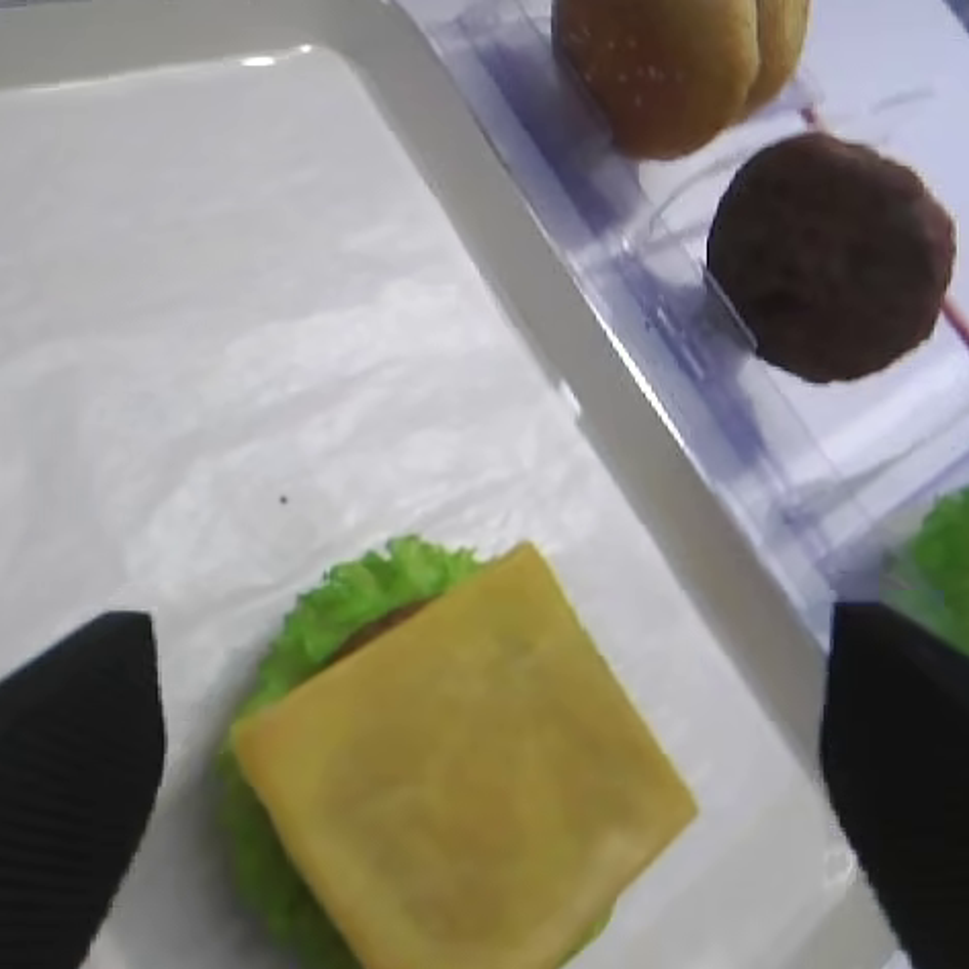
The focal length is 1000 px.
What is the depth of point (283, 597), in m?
0.27
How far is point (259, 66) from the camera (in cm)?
34.3
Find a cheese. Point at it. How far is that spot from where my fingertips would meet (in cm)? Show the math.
Where the fingertips would meet: at (496, 676), depth ≈ 12.1 cm
Cheese: at (470, 789), depth ≈ 22.7 cm
Ahead = object depth − fingertip depth = 22.7 − 12.1 = 10.6 cm
Right of the fingertips ≈ -0.5 cm
Down from the fingertips ≈ 5.0 cm
Straight-line distance = √(ahead² + right² + down²) = √(10.6² + (-0.5)² + 5.0²) = 11.7 cm
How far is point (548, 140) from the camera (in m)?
0.40
